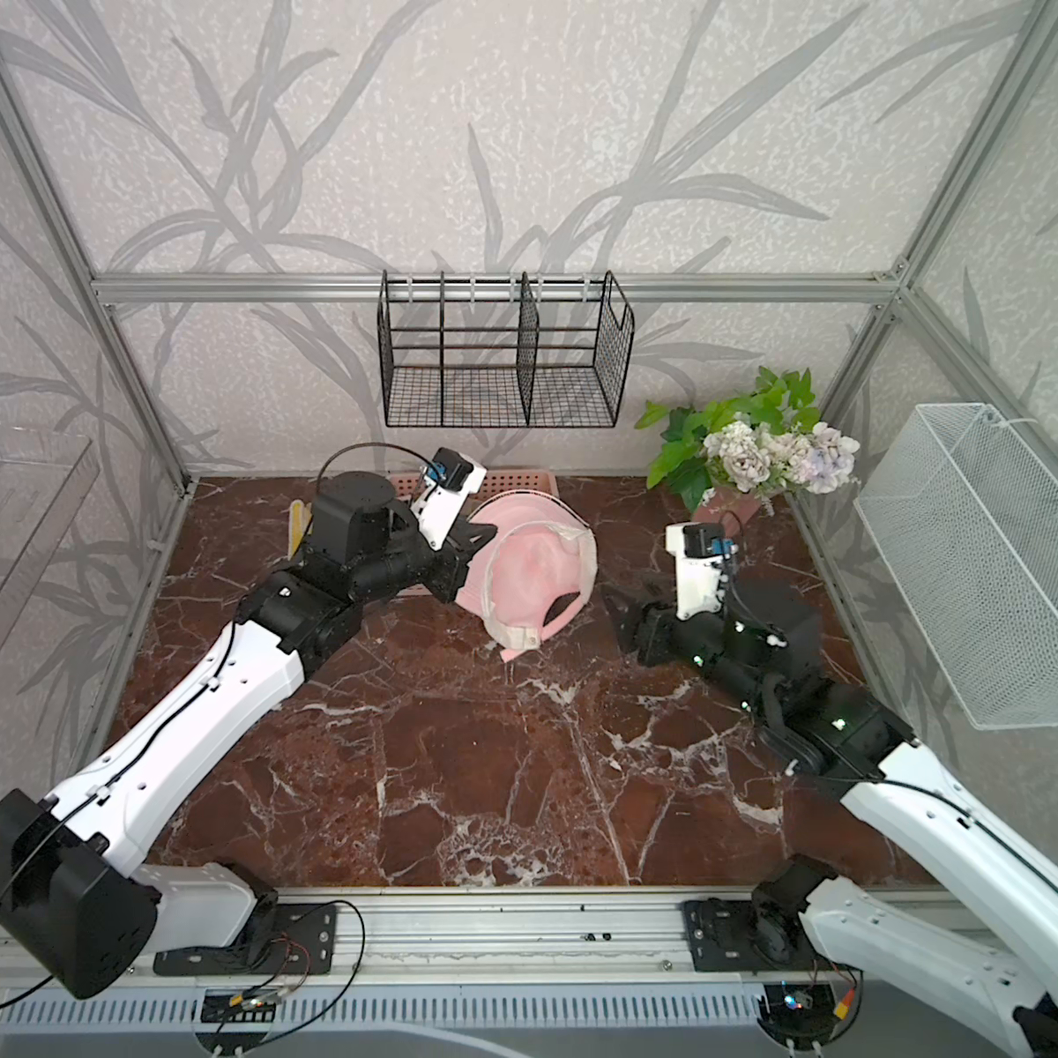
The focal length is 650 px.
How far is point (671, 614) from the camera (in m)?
0.621
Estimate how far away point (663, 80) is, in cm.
78.6
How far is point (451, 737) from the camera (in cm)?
91.0
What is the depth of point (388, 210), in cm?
90.1
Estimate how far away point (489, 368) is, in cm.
112.5
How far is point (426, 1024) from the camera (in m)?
0.705
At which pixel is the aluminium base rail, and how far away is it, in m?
(460, 934), 0.766 m
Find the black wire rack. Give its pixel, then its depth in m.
(458, 352), 1.075 m
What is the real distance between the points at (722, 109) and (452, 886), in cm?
101.8
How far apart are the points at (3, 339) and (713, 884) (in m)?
1.114
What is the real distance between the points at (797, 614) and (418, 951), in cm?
57.1
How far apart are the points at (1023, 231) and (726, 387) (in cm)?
42.6
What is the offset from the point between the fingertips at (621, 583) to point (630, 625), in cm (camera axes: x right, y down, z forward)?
-1.1, 3.5, -8.1
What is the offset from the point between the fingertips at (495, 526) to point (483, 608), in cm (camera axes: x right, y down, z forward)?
-1.0, 9.9, 7.4
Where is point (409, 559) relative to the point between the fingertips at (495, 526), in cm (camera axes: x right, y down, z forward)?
-8.6, 3.1, -9.5
